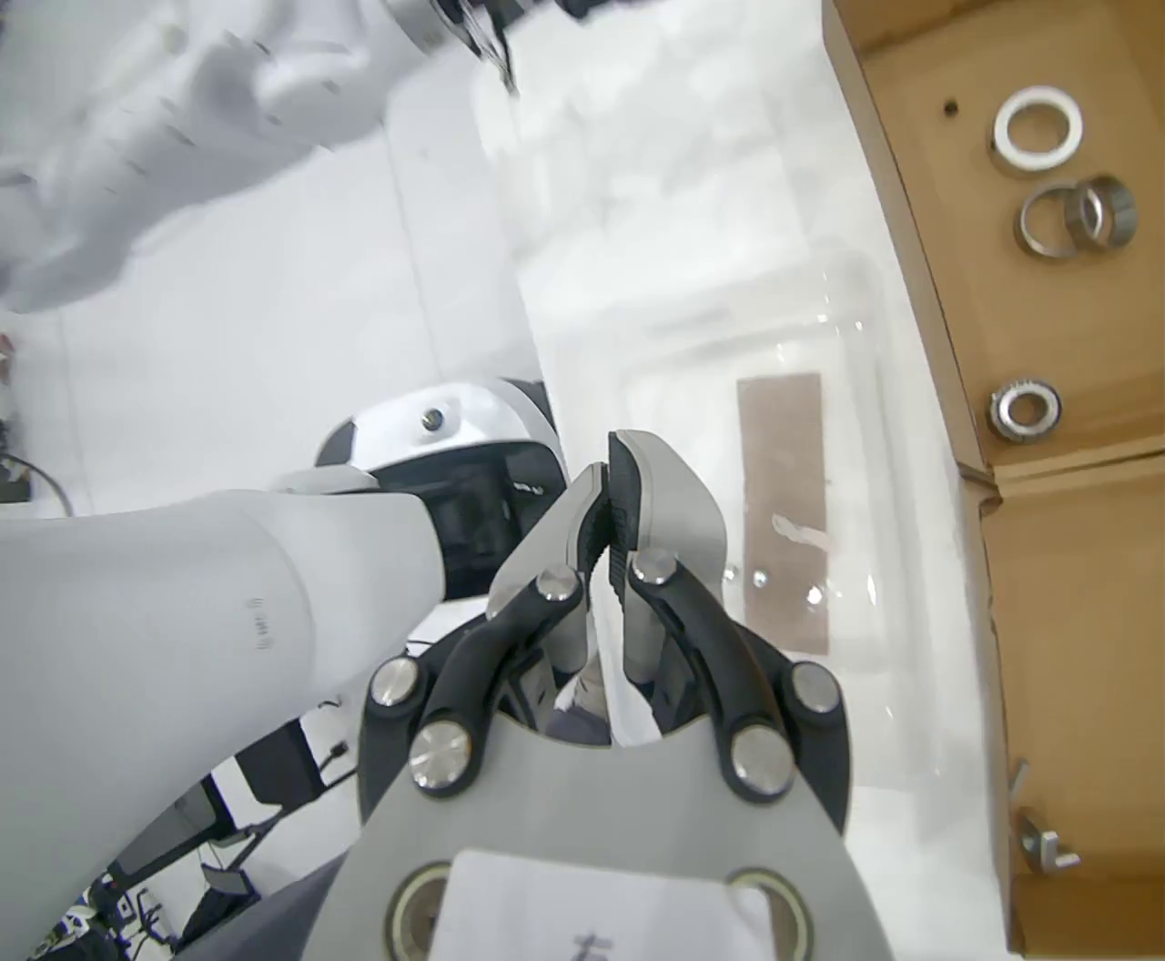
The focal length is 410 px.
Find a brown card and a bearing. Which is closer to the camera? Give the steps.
Brown card: pixel (783, 454), depth: about 32.7 cm
Bearing: pixel (1027, 409), depth: about 26.5 cm
Comparison: 26.5 < 32.7
Answer: bearing
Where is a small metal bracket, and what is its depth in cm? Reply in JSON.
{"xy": [1048, 848], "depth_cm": 26.7}
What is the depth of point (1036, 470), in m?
0.22
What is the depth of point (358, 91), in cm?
23.9
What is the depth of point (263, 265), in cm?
139.5
